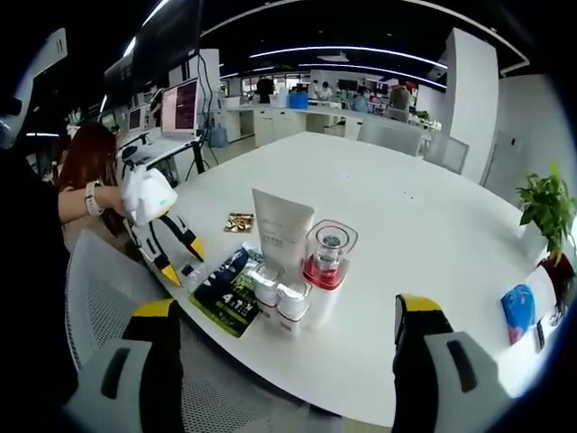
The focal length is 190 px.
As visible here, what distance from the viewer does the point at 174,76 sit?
3.077 meters

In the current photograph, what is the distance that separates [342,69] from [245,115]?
3539 mm

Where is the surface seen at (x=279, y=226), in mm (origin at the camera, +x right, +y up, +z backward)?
(-6, -10, -166)

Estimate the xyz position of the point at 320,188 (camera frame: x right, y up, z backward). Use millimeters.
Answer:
(98, 78, -548)

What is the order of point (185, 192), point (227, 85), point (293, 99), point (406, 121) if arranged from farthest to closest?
point (227, 85) > point (406, 121) > point (293, 99) > point (185, 192)

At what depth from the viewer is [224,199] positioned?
19.99 inches

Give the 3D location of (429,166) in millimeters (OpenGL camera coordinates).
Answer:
(765, 265, -786)

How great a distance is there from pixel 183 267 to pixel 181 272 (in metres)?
0.014

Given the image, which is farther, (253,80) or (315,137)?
(253,80)

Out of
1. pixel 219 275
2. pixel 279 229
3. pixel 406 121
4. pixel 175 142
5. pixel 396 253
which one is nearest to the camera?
pixel 279 229

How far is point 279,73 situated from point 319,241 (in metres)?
6.392

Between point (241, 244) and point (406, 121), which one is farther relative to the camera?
point (406, 121)

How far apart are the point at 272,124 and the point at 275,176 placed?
8.377ft

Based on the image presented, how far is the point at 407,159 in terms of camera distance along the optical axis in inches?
32.77

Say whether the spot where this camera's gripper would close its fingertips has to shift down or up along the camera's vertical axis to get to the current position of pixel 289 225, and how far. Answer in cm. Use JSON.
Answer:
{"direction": "up", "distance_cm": 4.7}

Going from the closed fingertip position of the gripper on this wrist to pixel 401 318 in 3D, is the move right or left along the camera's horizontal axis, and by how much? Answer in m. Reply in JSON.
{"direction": "right", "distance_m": 0.049}

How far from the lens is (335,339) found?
0.705ft

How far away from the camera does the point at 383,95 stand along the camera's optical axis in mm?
3591

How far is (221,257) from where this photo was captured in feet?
1.122

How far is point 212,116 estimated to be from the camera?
3.357 metres

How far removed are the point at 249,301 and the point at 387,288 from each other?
0.229 m

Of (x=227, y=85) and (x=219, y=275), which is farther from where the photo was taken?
(x=227, y=85)

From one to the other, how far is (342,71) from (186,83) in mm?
5636

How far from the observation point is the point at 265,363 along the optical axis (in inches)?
7.49

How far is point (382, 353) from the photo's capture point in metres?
0.187

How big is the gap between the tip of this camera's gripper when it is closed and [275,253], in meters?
0.062

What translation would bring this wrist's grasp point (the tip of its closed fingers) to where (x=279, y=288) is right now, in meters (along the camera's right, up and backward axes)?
(-0.019, -0.011, -0.036)
